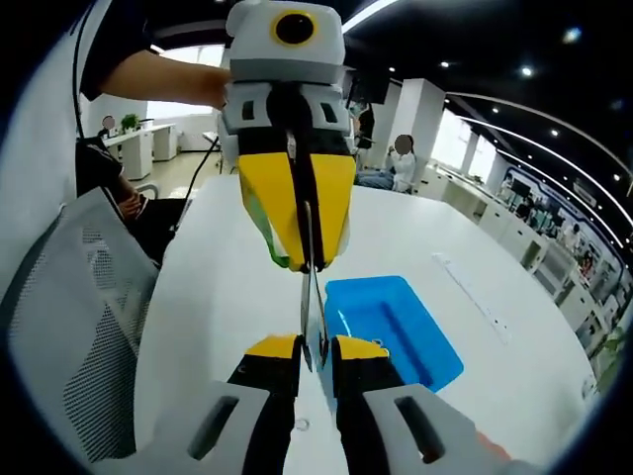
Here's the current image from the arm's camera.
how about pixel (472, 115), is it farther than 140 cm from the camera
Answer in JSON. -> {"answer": true}
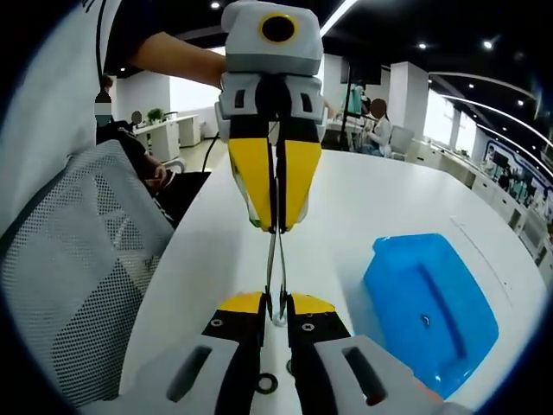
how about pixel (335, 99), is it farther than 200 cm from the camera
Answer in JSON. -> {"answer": true}
